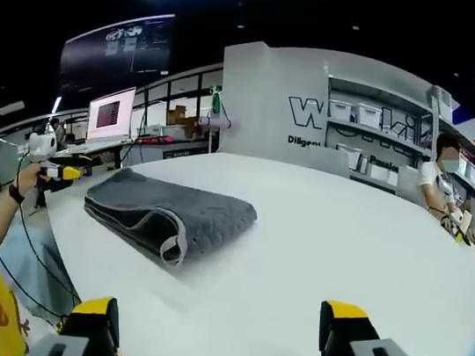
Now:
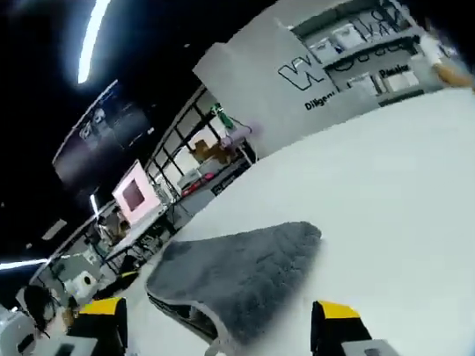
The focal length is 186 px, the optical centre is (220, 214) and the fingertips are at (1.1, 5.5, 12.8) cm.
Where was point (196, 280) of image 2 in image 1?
[149, 202]
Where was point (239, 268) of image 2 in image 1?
[194, 206]
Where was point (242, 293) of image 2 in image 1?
[201, 217]
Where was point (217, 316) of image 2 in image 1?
[181, 221]
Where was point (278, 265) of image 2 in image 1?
[226, 217]
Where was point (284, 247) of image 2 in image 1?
[233, 209]
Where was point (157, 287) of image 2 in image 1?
[99, 196]
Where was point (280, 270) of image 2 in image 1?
[227, 220]
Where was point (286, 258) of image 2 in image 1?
[233, 216]
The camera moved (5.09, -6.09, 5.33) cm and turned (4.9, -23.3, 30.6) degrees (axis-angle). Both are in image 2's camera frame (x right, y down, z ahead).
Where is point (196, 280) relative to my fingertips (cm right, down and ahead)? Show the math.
Match in image 1: (149, 202)
Lens distortion: small
Corrected for the turn = (149, 202) rotated by (-4.9, 23.3, -30.6) degrees = (232, 234)
Disparity in y = 234 - 280 = -46 px
Pixels from centre = 234 - 214 = 20 px
Depth = (focal length · move down - pixels from centre · move ahead) / disparity = (186 · (-6.09) - 20 · 5.33) / (-46) = (-1132.74 - 106.6) / (-46) = -1239.34 / (-46) = 26.9 cm
Right of the camera ≈ -3.6 cm
Down from the camera ≈ 10.2 cm
From the fingertips = (right, down, depth) - fingertips = (-3.6, 10.2, 26.9) - (1.1, 5.5, 12.8) = (-4.7, 4.7, 14.1) cm
Between the fingers? no
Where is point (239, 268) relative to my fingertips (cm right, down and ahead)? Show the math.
Match in image 1: (194, 206)
Lens distortion: small
Corrected for the turn = (194, 206) rotated by (-4.9, 23.3, -30.6) degrees = (271, 216)
Disparity in y = 216 - 268 = -52 px
Pixels from centre = 216 - 214 = 2 px
Depth = (focal length · move down - pixels from centre · move ahead) / disparity = (186 · (-6.09) - 2 · 5.33) / (-52) = (-1132.74 - 10.66) / (-52) = -1143.4 / (-52) = 22.0 cm
Right of the camera ≈ 2.4 cm
Down from the camera ≈ 6.6 cm
From the fingertips = (right, down, depth) - fingertips = (2.4, 6.6, 22.0) - (1.1, 5.5, 12.8) = (1.3, 1.1, 9.2) cm
Between the fingers? no
